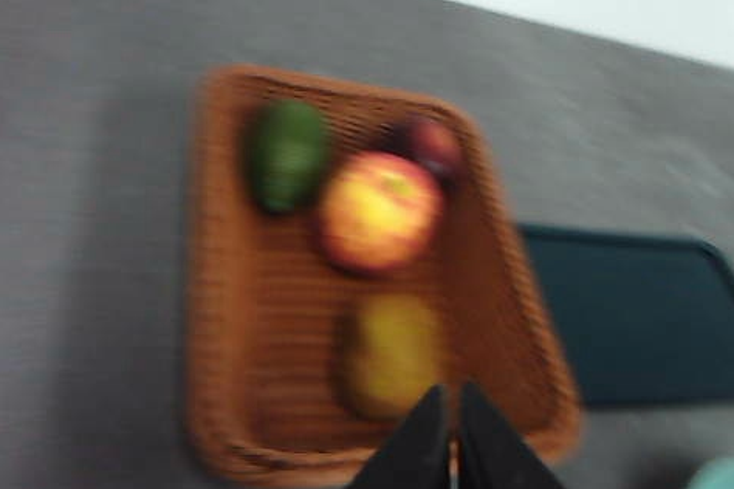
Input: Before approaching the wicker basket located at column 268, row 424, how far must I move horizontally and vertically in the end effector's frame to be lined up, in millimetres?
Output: left 97 mm; down 148 mm
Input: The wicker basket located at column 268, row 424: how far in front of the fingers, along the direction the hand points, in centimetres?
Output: 20 cm
